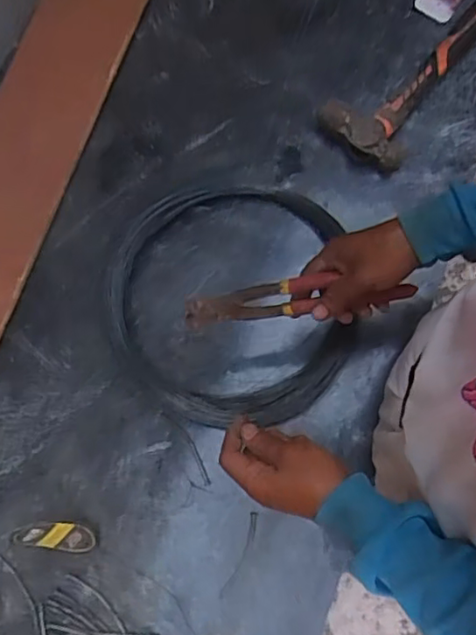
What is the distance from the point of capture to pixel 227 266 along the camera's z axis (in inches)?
28.93

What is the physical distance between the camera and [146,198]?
0.765 meters

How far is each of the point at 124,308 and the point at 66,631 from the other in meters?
0.353

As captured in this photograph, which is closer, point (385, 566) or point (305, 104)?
point (385, 566)

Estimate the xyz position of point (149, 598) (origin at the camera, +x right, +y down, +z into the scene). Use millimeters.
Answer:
(-94, 302, 644)

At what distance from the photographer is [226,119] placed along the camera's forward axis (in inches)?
31.10

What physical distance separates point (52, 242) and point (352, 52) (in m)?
0.446

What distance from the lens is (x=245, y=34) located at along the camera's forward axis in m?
0.815

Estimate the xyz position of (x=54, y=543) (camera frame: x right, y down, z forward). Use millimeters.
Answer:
(-185, 233, 633)

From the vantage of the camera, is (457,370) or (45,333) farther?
(45,333)

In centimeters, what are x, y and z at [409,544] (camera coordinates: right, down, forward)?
(13.0, 17.2, 43.5)

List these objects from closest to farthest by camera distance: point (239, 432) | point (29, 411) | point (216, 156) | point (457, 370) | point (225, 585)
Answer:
point (457, 370) < point (239, 432) < point (225, 585) < point (29, 411) < point (216, 156)

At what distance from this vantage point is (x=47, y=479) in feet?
2.267

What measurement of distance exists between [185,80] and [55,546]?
0.573 m

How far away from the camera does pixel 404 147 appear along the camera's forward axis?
74.7 centimetres

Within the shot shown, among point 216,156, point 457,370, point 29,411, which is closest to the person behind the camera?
point 457,370

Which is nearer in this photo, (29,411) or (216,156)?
(29,411)

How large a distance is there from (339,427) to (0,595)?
403 mm

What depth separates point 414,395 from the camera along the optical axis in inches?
17.93

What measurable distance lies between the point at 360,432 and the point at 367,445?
0.65 inches

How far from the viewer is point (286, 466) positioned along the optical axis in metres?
0.488

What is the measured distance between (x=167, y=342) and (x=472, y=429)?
16.71 inches

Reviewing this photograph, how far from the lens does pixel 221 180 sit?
2.487ft
